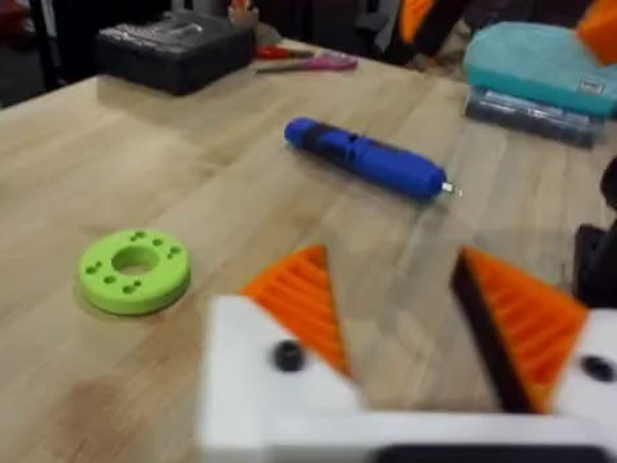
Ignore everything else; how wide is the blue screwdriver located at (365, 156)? 4.7 centimetres
